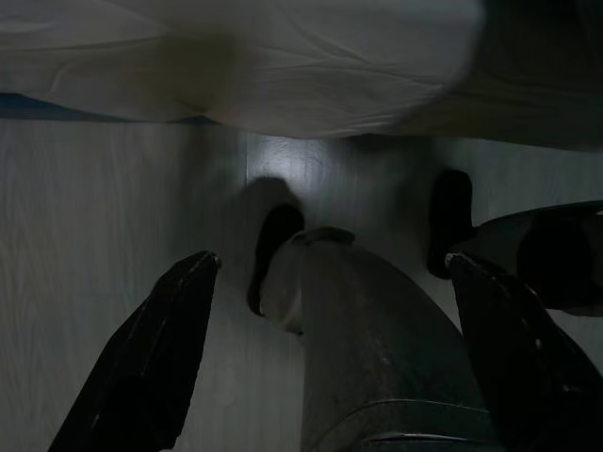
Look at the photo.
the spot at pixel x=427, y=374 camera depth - 13.5 cm.
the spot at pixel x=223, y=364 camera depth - 64.7 cm.
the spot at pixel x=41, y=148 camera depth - 55.5 cm.
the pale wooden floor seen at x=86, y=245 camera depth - 58.7 cm.
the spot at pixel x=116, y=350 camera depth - 7.0 cm.
